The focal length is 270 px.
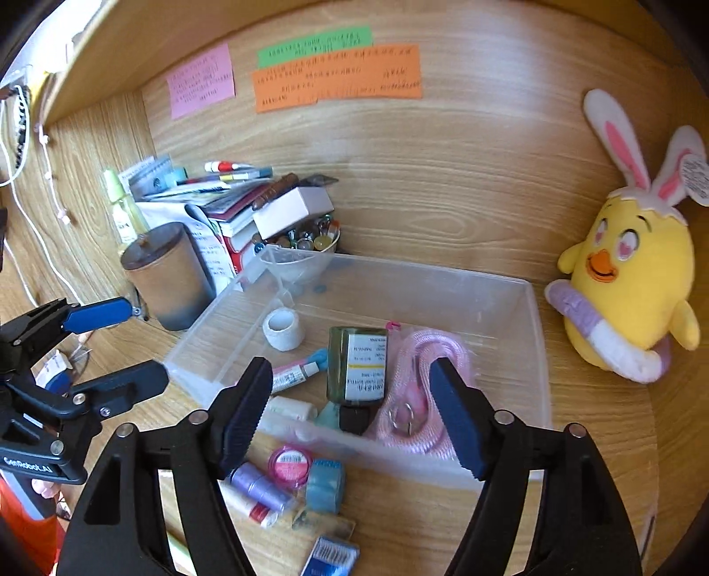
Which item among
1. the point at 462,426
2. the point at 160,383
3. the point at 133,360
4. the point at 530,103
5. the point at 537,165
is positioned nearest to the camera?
the point at 462,426

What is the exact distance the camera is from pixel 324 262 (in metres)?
0.261

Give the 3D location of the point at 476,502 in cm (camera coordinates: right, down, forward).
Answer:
(9.1, 14.9, 13.8)

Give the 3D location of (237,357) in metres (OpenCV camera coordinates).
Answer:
(-0.108, 0.062, 0.246)

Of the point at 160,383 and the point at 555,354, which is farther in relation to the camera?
the point at 555,354

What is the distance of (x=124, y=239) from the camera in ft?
0.888

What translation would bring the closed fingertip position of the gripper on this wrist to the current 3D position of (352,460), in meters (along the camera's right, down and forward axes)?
(0.001, 0.081, 0.039)

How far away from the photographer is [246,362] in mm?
255

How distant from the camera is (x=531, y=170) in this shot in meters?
0.226

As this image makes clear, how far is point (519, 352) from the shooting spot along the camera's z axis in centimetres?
19.0

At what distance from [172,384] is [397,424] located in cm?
23.7

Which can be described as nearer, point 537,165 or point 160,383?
point 160,383

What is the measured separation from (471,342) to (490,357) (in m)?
0.025

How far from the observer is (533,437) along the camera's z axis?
6.4 centimetres

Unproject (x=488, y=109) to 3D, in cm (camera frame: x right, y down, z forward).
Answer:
(14.3, -18.9, 20.5)

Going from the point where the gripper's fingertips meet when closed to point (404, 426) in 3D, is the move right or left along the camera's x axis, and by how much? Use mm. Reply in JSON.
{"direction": "right", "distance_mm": 34}

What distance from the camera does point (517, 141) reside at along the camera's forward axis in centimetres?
21.4

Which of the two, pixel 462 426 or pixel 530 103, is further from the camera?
pixel 530 103

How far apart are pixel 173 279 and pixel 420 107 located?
325mm

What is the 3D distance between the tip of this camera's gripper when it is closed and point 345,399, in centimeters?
4.9

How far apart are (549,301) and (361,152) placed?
26.5 centimetres

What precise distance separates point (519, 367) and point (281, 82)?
38.9 cm

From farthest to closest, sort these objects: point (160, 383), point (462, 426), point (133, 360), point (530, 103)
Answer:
point (133, 360)
point (530, 103)
point (160, 383)
point (462, 426)

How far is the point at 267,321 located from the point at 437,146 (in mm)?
256

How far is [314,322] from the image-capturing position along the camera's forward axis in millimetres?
293

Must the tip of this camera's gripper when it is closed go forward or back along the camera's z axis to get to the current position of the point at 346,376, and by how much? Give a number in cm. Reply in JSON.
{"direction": "forward", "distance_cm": 4.1}

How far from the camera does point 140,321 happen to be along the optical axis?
0.324 metres
